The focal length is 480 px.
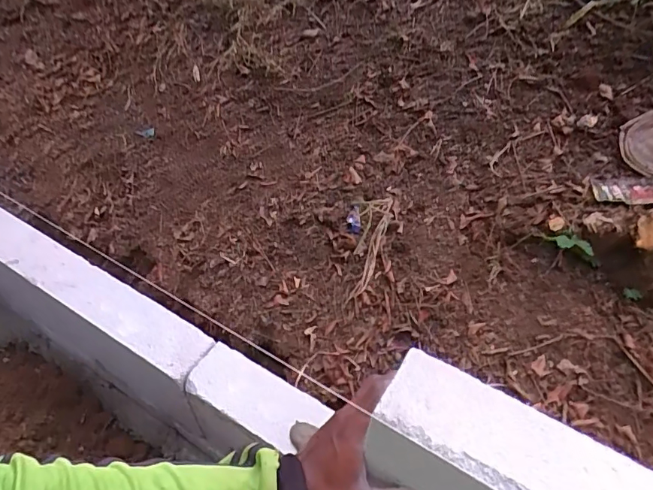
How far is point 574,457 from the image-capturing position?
35.5 centimetres

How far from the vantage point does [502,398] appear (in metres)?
0.383

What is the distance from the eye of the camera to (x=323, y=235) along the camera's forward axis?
84.7cm

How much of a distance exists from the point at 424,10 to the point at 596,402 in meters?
0.796

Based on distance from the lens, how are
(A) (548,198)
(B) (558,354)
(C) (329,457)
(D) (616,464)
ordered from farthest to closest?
(A) (548,198) > (B) (558,354) > (C) (329,457) > (D) (616,464)

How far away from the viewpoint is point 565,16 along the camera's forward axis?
0.925m

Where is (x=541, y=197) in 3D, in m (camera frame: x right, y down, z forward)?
(0.339, -0.075, 0.768)

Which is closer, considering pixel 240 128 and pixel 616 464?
pixel 616 464

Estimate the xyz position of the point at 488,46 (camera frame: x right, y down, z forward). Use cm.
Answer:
(31.0, -38.2, 93.5)

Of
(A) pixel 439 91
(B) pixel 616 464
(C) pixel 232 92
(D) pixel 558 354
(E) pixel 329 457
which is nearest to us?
(B) pixel 616 464

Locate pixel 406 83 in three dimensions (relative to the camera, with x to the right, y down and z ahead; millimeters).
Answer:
(157, -318, 958)

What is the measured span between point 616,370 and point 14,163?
1230 millimetres

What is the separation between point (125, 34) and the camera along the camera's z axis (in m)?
1.233

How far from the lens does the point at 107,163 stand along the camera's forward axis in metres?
1.040

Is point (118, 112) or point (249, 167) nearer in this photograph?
point (249, 167)

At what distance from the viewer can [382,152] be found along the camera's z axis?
2.967 feet

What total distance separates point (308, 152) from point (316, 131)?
0.053m

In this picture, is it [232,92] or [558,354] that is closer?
[558,354]

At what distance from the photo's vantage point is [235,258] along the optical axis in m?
0.855

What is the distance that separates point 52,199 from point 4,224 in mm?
240

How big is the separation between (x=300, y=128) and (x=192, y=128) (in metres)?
0.238

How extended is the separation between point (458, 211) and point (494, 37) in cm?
37.7

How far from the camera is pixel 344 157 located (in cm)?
92.1
